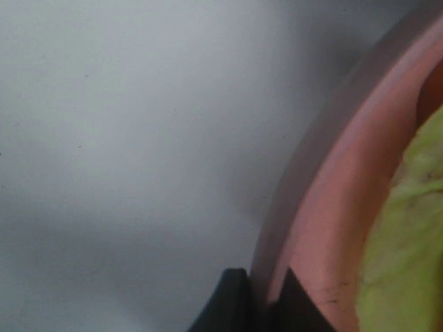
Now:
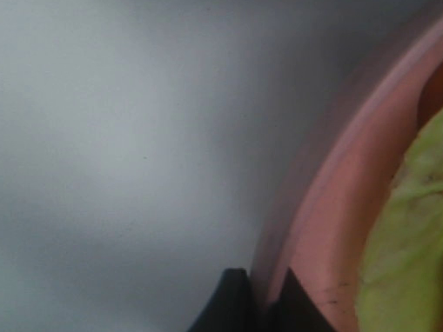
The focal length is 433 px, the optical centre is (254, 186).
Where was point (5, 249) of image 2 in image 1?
[186, 208]
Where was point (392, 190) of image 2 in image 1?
moved
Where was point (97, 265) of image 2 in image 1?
[248, 222]
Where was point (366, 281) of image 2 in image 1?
moved
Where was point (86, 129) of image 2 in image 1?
[253, 107]
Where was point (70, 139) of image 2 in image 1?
[241, 116]
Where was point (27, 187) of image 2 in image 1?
[207, 155]
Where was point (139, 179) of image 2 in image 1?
[285, 150]
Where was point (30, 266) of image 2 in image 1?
[201, 222]
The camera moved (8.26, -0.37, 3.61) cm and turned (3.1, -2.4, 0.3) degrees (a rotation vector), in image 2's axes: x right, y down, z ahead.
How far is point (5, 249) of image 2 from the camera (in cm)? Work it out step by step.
Match in image 1: (186, 208)
Lens distortion: small
Corrected for the turn = (186, 208) rotated by (-3.1, 2.4, -0.3) degrees = (204, 232)
Parallax in x = 204 - 5 = 199 px
Pixels from centre = 204 - 254 = -50 px
Depth = (focal length * move right - pixels from centre * move ahead) / parallax = (433 * 8.26 - (-50) * 3.61) / 199 = (3576.58 - (-180.5)) / 199 = 3757.08 / 199 = 18.9 cm
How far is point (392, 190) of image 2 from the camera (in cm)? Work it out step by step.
Match in image 1: it moved, so can't triangulate
Estimated depth ≈ 11.5 cm
